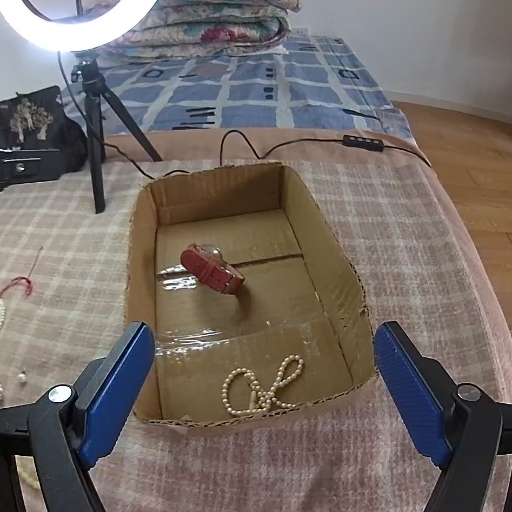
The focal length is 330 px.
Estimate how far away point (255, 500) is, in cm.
18.4
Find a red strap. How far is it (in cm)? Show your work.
Position in the image: (214, 274)
Edge pixels: (187, 247), (237, 290)
Size in the image = √((237 − 187)² + (290 − 247)²) = 66 px
Actual size ≈ 6.1 cm
Distance = focal length × actual size ÷ size in the image = 330 × 6.1 ÷ 66 = 30.5 cm
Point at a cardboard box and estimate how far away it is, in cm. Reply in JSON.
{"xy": [314, 207], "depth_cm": 31.4}
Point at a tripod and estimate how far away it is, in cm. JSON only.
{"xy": [93, 137], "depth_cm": 38.3}
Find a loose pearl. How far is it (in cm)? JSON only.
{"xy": [22, 378], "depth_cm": 23.4}
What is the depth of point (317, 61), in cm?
97.1
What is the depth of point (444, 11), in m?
1.155
